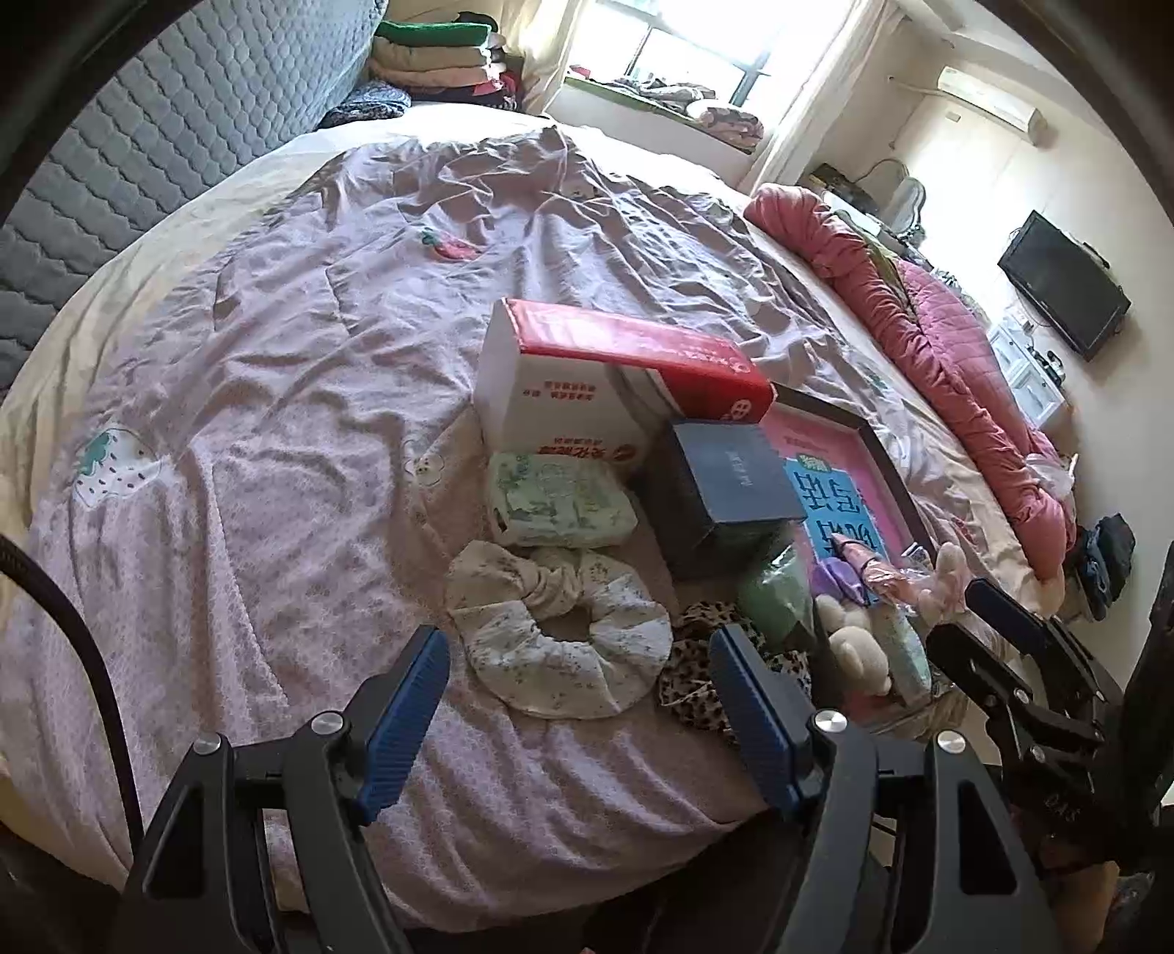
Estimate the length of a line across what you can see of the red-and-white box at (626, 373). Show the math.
Actual size: about 9.2 cm
Edges: (615, 463), (633, 318)
Size in the image = sqrt((633 - 615)^2 + (463 - 318)^2) = 146 px
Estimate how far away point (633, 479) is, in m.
0.30
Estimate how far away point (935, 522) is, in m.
0.41
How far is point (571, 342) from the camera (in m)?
0.22
